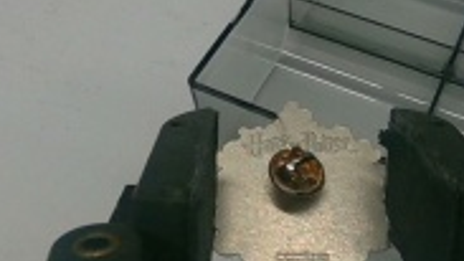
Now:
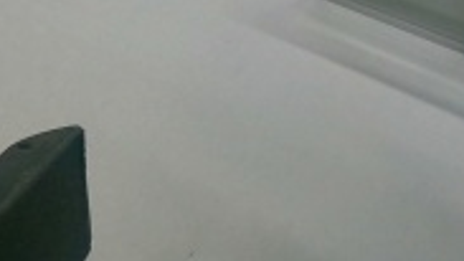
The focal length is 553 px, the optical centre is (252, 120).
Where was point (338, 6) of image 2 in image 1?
hidden
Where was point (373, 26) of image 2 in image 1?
hidden
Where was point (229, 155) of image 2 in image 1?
out of view
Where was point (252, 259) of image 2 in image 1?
out of view
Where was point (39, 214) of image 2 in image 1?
on the gripper
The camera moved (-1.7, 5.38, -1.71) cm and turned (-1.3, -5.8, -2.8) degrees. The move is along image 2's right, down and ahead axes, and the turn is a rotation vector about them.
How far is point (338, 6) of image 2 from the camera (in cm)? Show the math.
In image 1: hidden, so can't triangulate
Depth by eye ≈ 20.2 cm
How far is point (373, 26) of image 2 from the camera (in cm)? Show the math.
In image 1: hidden, so can't triangulate
Depth by eye ≈ 19.5 cm
